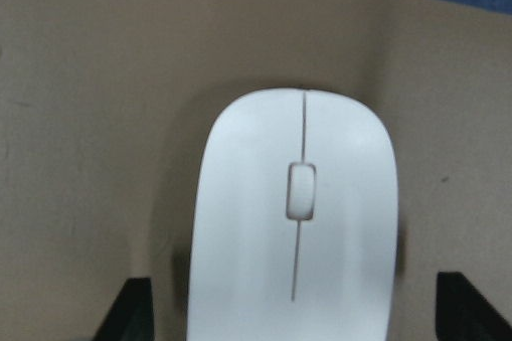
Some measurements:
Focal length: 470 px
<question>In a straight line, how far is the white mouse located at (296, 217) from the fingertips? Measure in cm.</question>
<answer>3.9 cm</answer>
